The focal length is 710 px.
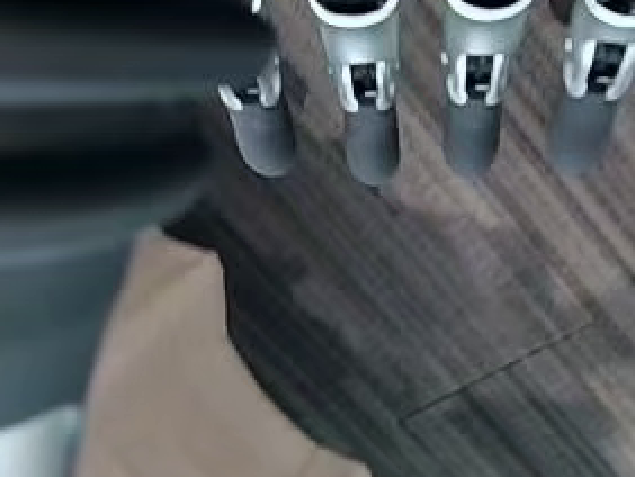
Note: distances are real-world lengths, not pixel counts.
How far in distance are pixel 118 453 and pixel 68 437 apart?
379 millimetres

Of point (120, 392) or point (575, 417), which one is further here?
point (575, 417)

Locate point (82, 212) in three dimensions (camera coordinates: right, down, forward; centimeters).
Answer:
(-2.1, -0.2, 6.7)

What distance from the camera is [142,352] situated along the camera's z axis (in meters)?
0.46

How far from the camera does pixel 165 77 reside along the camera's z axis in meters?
0.07

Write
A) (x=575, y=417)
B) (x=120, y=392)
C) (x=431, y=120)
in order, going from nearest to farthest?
(x=120, y=392) → (x=431, y=120) → (x=575, y=417)

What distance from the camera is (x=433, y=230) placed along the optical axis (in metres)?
0.67

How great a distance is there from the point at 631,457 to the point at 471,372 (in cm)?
19.1

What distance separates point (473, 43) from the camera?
5.77 inches

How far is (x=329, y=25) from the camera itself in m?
0.15

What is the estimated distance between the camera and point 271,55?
0.08 meters

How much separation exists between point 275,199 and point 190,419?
0.30 metres

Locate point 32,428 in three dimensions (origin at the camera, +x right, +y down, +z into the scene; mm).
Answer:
(-30, 21, 77)

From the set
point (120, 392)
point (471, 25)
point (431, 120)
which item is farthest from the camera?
point (431, 120)

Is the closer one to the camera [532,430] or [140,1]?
[140,1]

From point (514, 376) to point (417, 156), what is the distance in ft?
0.85

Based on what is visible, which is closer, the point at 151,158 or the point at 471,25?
the point at 151,158

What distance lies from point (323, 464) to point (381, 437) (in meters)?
0.34

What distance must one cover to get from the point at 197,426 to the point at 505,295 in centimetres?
34.0

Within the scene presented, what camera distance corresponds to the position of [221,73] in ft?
0.24

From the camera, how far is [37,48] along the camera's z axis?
0.06 meters

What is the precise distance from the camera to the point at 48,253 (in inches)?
2.63

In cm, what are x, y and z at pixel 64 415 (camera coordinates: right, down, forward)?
(-2.8, 2.0, 8.0)
